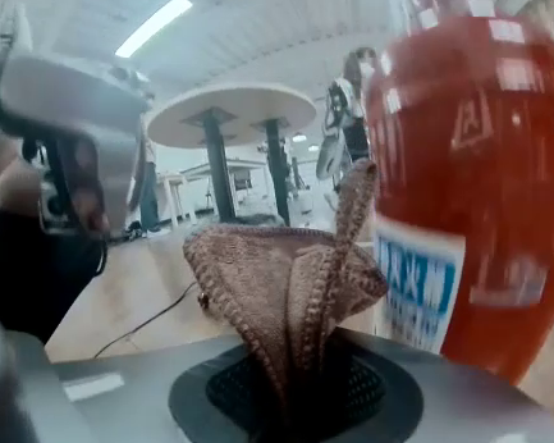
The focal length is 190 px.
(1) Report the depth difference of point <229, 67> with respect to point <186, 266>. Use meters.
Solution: Roughly 2.112 m
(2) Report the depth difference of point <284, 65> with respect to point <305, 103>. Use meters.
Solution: Roughly 2.205 m
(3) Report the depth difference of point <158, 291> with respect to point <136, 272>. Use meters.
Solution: Roughly -0.288 m
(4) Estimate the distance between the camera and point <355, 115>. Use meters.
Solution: Roughly 1.195 m
